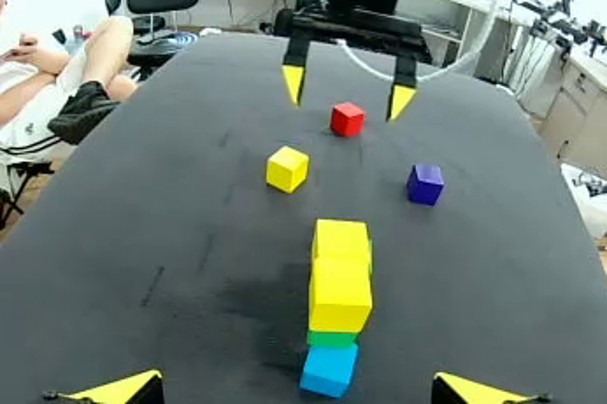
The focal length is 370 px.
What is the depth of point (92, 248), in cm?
30.4
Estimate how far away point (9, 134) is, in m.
0.885
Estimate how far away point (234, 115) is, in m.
0.467
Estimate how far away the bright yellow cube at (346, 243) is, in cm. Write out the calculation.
Actual size ≈ 3.5 cm
Edges: (313, 241), (370, 246)
Size in the image = √((370 − 313)² + (246 − 241)²) = 57 px
Distance = focal length × actual size / size in the image = 370 × 3.5 / 57 = 22.7 cm
